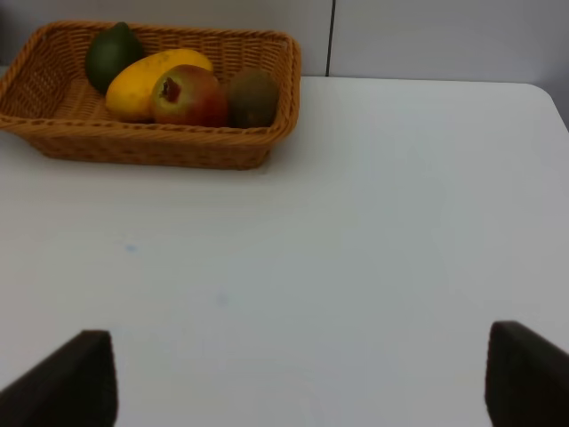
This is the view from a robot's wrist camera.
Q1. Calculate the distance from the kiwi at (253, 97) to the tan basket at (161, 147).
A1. approx 0.108 m

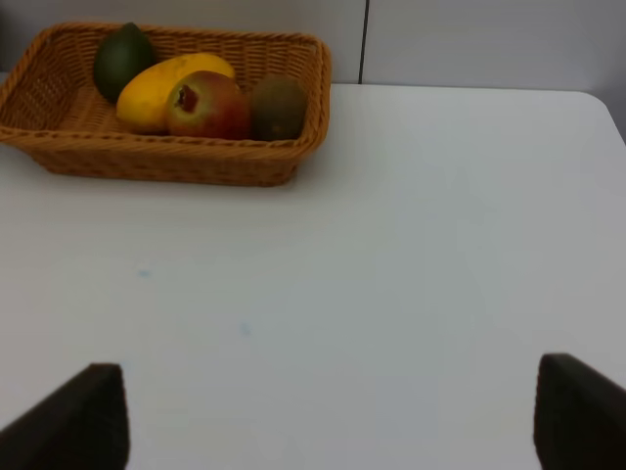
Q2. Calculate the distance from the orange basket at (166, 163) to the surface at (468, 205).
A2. approx 0.277 m

